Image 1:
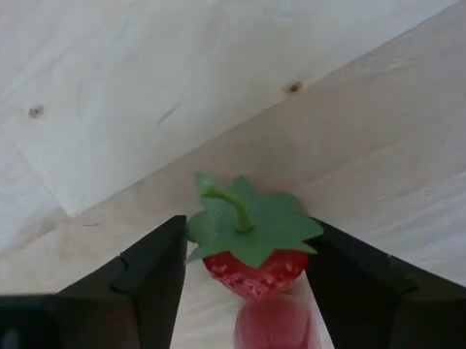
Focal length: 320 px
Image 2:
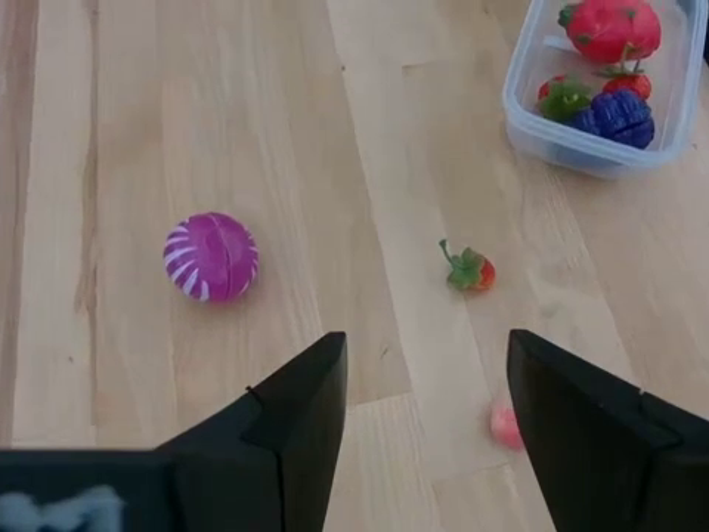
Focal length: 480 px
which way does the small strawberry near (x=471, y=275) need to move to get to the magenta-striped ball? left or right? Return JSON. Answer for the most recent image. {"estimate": "left"}
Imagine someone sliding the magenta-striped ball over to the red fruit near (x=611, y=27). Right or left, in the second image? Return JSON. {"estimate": "right"}
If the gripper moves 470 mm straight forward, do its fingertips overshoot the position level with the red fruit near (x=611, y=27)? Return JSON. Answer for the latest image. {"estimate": true}
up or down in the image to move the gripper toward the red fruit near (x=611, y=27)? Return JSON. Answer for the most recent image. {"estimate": "up"}
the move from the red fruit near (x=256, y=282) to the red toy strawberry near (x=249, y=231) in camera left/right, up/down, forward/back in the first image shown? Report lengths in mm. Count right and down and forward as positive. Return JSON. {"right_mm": -2, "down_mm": -15, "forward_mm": -1}
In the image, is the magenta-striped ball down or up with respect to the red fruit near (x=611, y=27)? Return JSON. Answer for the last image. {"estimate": "down"}
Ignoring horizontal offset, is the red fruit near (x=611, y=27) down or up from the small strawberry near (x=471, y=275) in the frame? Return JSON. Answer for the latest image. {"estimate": "up"}
